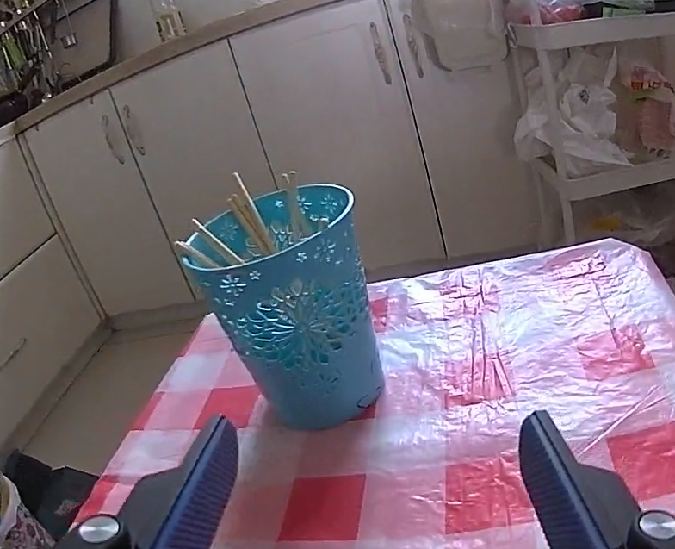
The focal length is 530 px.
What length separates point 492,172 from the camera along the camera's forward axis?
117.5cm

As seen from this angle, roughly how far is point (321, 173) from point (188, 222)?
0.41 m

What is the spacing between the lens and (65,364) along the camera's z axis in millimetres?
1454

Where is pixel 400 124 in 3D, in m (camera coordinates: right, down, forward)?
(0.140, -0.341, 1.168)

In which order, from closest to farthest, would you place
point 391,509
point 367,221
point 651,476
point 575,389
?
point 651,476 → point 391,509 → point 575,389 → point 367,221

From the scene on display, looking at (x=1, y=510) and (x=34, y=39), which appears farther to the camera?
(x=34, y=39)

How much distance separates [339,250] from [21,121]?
1.46 metres

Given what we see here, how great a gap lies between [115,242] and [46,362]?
41.4 cm

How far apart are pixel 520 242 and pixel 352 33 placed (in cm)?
64.0

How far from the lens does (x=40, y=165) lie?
140.5 cm

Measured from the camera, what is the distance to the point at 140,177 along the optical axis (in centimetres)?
136.8

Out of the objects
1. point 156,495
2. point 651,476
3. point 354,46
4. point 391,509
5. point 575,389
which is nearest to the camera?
point 156,495

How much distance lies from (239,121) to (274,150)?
0.11 meters

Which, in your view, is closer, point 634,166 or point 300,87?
point 634,166

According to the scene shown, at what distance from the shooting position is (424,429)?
1.215 ft

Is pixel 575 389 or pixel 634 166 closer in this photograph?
pixel 575 389

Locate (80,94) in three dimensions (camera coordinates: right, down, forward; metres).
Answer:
(-0.709, -0.492, 1.272)

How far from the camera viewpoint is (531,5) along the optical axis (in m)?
0.77

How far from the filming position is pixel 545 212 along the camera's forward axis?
1103 millimetres

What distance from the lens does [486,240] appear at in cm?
127.1

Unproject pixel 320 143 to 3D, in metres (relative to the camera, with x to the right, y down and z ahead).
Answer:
(-0.042, -0.310, 1.232)

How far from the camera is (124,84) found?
48.74 inches

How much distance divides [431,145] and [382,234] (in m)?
0.27
